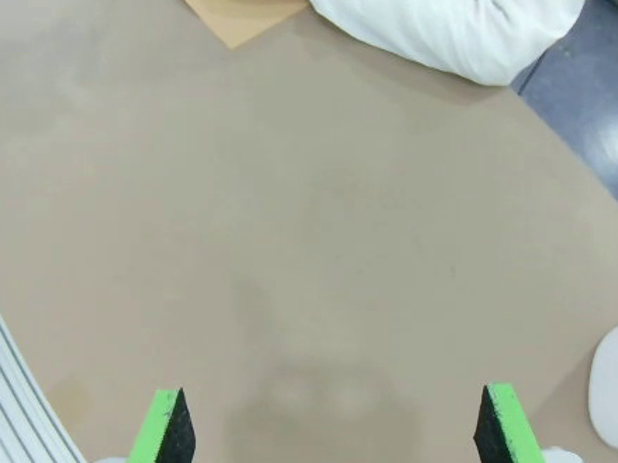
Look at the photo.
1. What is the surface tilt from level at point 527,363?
0°
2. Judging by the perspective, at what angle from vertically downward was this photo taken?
19°
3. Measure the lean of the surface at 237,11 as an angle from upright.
90°
